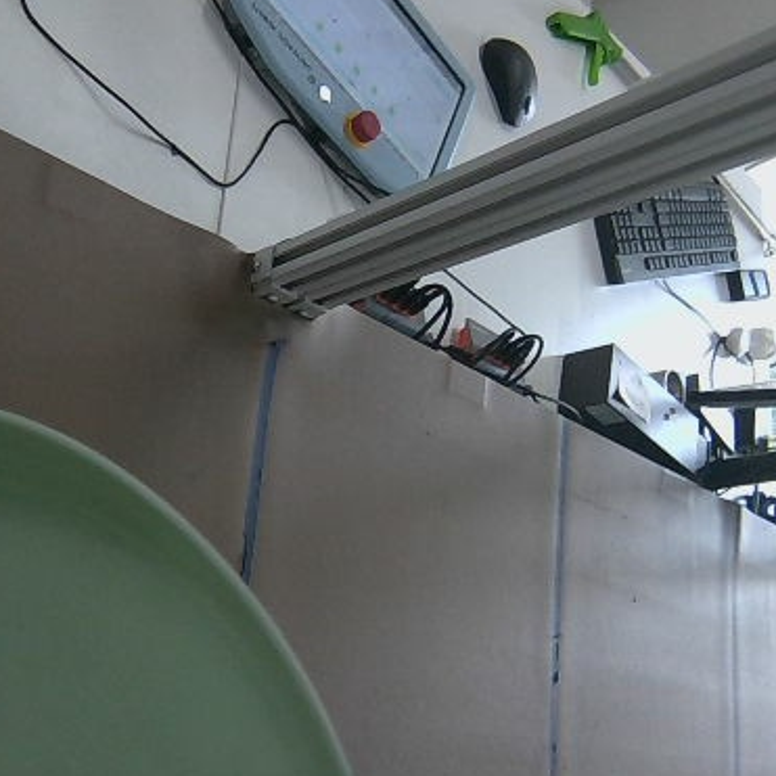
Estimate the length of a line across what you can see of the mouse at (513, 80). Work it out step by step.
True span ≈ 10.2 cm
Opposite edges: (497, 38), (528, 118)
Apparent span = √((528 − 497)² + (118 − 38)²) = 86 px
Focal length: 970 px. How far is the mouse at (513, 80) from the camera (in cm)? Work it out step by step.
Distance from the camera = focal length × true span ÷ apparent span = 970 × 10.2 ÷ 86 = 115.0 cm
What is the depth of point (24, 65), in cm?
73.8
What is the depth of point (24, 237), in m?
0.599
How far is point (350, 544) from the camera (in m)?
0.759
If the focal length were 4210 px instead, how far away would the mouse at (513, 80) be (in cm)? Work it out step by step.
Distance from the camera = focal length × true span ÷ apparent span = 4210 × 10.2 ÷ 86 = 499.3 cm
